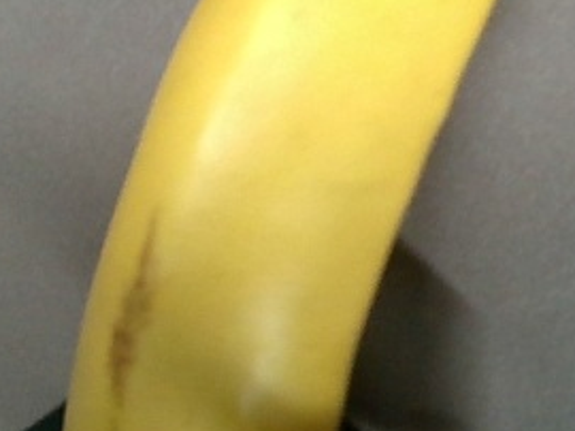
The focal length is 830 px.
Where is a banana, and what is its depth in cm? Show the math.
Pixel: (314, 75)
Endpoints: (148, 125), (407, 203)
Span in pixels = √((407 - 148)² + (203 - 125)²) = 270 px
Actual span ≈ 3.5 cm
Depth = focal length · actual span / span in pixels = 830 · 3.5 / 270 = 10.8 cm
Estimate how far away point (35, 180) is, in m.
0.151
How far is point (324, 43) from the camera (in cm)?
10.2
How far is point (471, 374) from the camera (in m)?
0.145
